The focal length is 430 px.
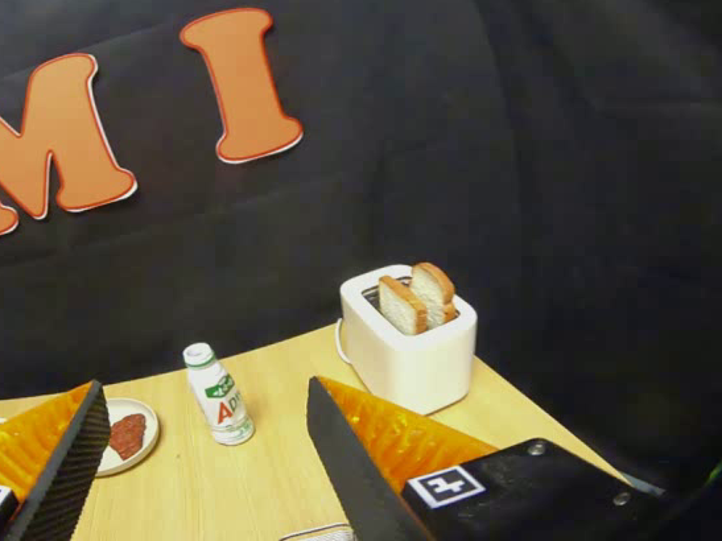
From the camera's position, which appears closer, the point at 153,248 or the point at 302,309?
the point at 153,248

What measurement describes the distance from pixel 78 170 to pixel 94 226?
124 mm

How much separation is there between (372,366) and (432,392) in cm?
9.8

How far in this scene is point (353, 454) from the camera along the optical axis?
0.372ft

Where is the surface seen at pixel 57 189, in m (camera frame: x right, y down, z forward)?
(-0.528, -0.153, 0.589)

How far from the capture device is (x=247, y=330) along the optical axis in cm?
87.4

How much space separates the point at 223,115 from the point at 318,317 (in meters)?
0.52

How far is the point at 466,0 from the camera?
74.0cm

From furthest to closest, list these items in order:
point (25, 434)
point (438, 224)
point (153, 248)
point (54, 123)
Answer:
point (438, 224)
point (153, 248)
point (54, 123)
point (25, 434)

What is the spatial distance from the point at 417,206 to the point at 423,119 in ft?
0.66

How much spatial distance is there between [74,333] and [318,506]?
636 millimetres

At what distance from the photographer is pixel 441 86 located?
799 mm

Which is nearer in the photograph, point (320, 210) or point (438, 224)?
point (320, 210)

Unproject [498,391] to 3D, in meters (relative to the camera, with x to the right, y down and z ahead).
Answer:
(0.216, 0.201, 0.582)

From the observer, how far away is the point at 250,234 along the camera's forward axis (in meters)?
0.78

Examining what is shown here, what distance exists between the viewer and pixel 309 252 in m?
0.85

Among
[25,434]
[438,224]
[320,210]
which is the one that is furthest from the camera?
[438,224]

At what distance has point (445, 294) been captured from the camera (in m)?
0.52

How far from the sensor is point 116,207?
2.147 feet

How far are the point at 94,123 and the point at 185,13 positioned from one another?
28.2 centimetres

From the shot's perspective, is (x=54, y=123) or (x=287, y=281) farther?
(x=287, y=281)

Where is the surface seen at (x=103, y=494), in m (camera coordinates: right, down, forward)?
(-0.311, 0.389, 0.447)

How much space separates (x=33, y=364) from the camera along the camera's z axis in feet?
2.33
